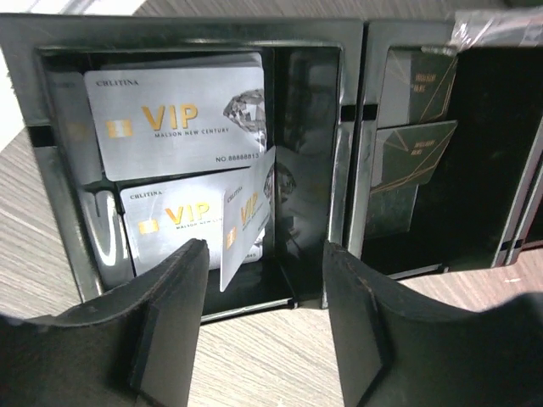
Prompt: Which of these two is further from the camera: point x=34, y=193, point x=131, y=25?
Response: Looks like point x=34, y=193.

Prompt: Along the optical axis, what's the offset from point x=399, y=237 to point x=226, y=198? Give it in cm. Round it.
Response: That's about -13 centimetres.

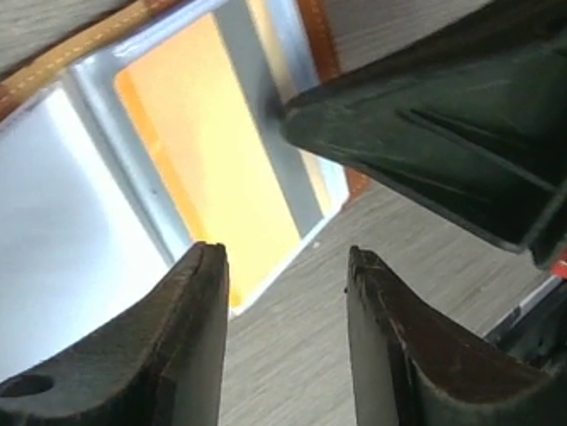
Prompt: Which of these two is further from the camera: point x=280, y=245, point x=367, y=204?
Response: Looks like point x=367, y=204.

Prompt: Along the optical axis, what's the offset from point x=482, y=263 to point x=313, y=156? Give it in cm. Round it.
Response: That's about -12 centimetres.

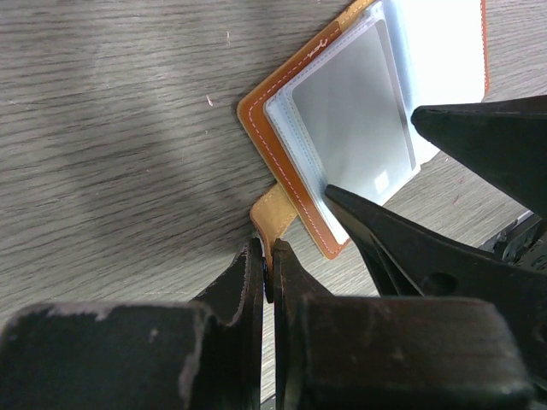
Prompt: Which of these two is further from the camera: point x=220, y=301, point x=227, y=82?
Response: Looks like point x=227, y=82.

